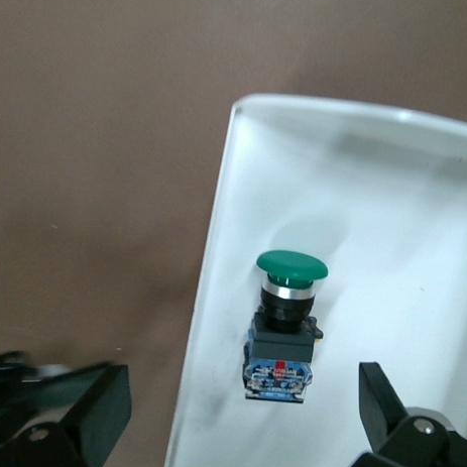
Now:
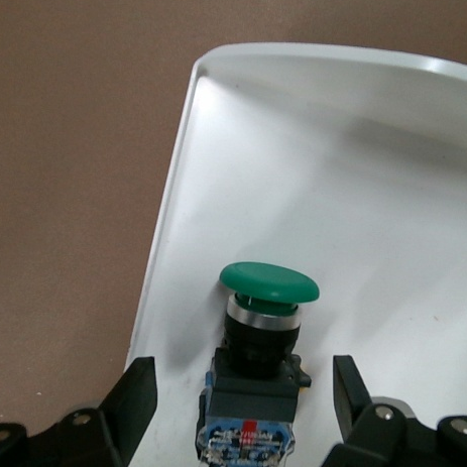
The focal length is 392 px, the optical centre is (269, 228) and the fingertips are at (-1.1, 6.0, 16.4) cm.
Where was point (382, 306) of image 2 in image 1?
[380, 280]
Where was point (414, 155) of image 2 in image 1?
[404, 165]
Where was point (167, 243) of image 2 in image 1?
[218, 238]
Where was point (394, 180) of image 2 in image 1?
[389, 184]
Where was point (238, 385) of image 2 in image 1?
[271, 337]
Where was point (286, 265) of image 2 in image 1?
[304, 251]
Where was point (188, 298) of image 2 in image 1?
[234, 276]
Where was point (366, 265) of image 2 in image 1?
[367, 249]
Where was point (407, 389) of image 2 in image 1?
[400, 344]
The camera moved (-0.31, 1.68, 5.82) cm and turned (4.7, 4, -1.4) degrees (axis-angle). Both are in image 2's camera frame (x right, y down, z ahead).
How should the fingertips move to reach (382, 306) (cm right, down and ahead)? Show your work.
In image 1: (380, 280)
Lens distortion: small
Corrected for the turn = (380, 280) rotated by (-4.7, -4, 1.4) degrees = (351, 314)
Disparity in x = 351 - 382 = -31 px
Pixels from centre = 351 - 269 = 82 px
Depth = (focal length * move right - pixels from centre * move ahead) / disparity = (392 * (-0.31) - 82 * 5.82) / (-31) = (-121.52 - 477.24) / (-31) = -598.76 / (-31) = 19.3 cm
Right of the camera = (x - centre x) * depth / focal length = (382 - 269) * 19.3 / 392 = 5.6 cm
Down from the camera = (y - centre y) * depth / focal length = (306 - 228) * 19.3 / 392 = 3.8 cm
Offset = (right, down, depth) - fingertips = (5.6, 3.8, 19.3) - (-1.1, 6.0, 16.4) = (6.7, -2.2, 2.9) cm
Between the fingers? no
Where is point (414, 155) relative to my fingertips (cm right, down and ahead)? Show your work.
In image 1: (404, 165)
Lens distortion: small
Corrected for the turn = (404, 165) rotated by (-4.7, -4, 1.4) degrees = (374, 201)
Disparity in y = 201 - 155 = 46 px
Pixels from centre = 201 - 228 = -27 px
Depth = (focal length * move down - pixels from centre * move ahead) / disparity = (392 * 1.68 - (-27) * 5.82) / 46 = (658.56 - (-157.14)) / 46 = 815.7 / 46 = 17.7 cm
Right of the camera = (x - centre x) * depth / focal length = (414 - 269) * 17.7 / 392 = 6.5 cm
Down from the camera = (y - centre y) * depth / focal length = (155 - 228) * 17.7 / 392 = -3.3 cm
Offset = (right, down, depth) - fingertips = (6.5, -3.3, 17.7) - (-1.1, 6.0, 16.4) = (7.6, -9.3, 1.3) cm
Between the fingers? no
